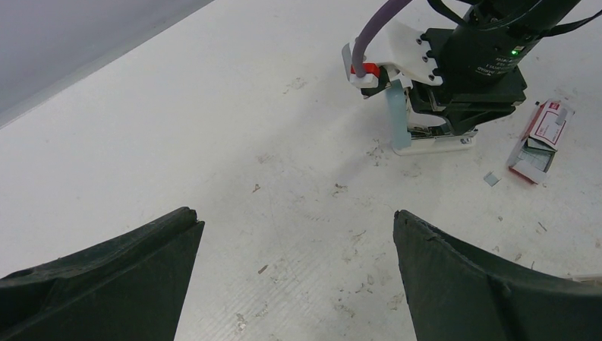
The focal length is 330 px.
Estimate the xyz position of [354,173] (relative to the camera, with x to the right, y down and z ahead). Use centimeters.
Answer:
(6.5, 0.4, 39.3)

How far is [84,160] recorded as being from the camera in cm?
39.5

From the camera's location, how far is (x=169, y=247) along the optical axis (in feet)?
0.38

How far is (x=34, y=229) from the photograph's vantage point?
1.175 ft

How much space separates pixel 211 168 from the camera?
0.39 metres

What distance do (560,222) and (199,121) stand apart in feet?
1.47

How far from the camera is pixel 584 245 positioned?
0.36 m

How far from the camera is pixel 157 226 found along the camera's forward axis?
0.11m

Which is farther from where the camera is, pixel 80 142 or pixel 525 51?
pixel 80 142

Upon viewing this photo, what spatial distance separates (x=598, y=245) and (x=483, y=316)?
1.361 feet

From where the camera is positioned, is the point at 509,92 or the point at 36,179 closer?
the point at 509,92

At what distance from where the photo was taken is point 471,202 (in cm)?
38.0

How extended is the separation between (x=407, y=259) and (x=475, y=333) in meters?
0.05

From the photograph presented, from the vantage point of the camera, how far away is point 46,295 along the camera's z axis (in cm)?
6.3

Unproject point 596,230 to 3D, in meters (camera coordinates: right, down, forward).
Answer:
(0.339, 0.069, 0.366)

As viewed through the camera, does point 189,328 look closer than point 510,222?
Yes

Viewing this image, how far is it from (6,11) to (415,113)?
46.7cm
